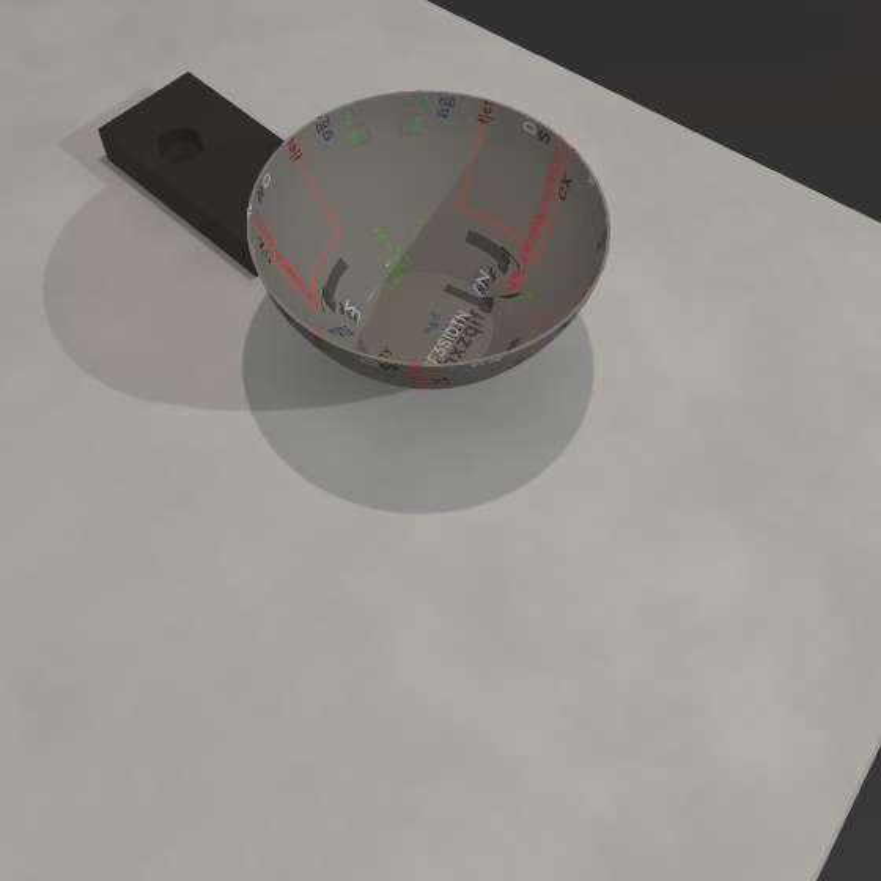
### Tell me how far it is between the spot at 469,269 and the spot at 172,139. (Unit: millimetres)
around 167 millimetres

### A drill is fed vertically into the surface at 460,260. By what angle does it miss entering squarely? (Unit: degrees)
around 50 deg

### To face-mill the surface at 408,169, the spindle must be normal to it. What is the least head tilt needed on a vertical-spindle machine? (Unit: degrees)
around 60 deg

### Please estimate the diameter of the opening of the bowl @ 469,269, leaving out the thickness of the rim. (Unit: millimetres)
around 142 millimetres

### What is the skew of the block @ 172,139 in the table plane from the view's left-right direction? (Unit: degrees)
around 42 deg

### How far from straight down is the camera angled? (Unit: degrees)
around 30 deg

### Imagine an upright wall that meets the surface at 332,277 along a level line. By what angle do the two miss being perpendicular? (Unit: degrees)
around 53 deg

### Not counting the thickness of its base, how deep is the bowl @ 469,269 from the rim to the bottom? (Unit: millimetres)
around 72 millimetres

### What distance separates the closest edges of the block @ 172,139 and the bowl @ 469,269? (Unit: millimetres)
around 31 millimetres

